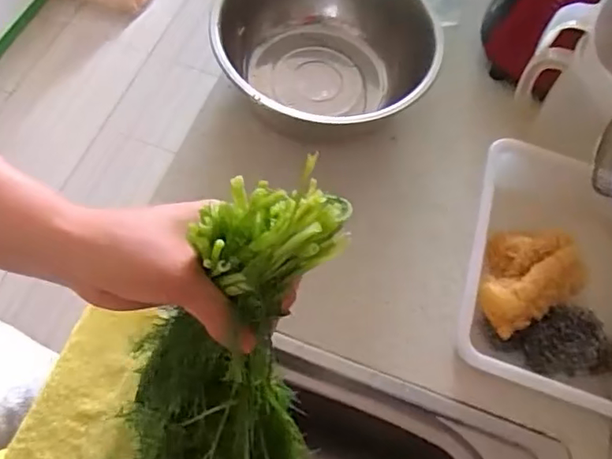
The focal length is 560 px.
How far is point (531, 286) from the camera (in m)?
0.560
